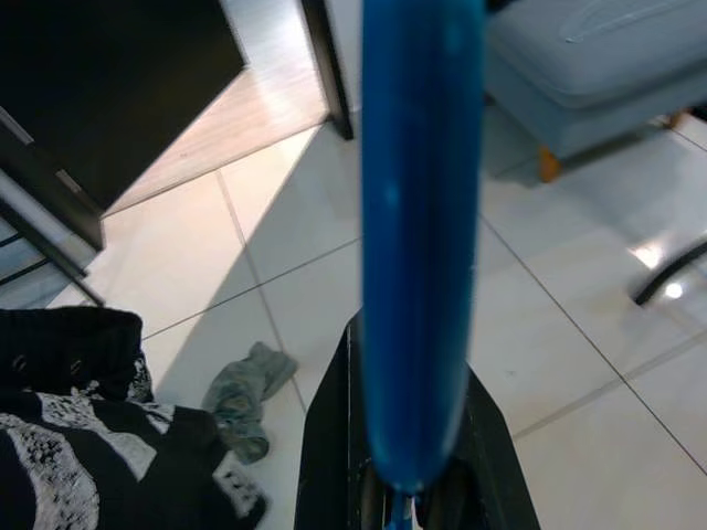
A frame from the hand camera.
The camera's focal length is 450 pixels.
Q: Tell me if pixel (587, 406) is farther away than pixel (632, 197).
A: no
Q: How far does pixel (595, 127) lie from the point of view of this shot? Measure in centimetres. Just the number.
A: 91.2
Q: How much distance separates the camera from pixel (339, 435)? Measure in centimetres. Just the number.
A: 6.6
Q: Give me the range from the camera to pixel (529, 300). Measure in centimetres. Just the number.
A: 85.3
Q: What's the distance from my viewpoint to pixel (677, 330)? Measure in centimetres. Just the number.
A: 75.0
